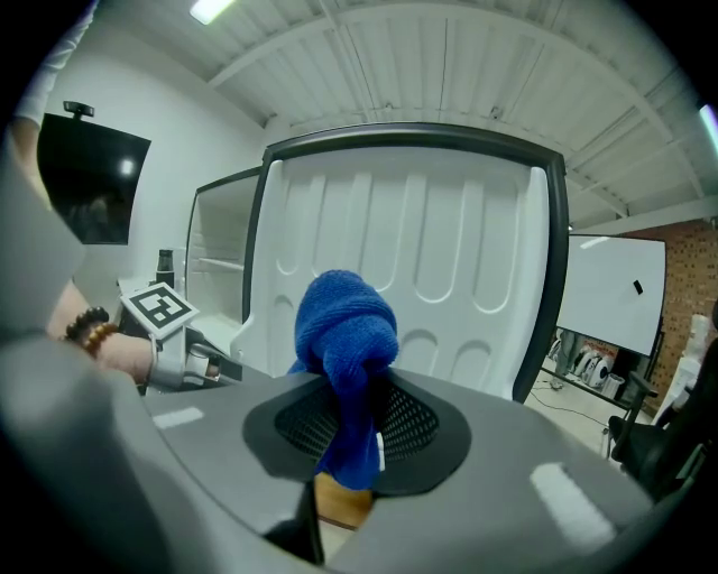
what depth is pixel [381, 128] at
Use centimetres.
15.9
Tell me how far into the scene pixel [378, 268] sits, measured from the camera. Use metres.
0.190
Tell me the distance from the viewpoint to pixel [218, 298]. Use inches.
19.7
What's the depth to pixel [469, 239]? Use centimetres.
16.4
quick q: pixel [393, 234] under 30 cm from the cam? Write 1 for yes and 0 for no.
1
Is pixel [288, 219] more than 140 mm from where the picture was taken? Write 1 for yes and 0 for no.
1
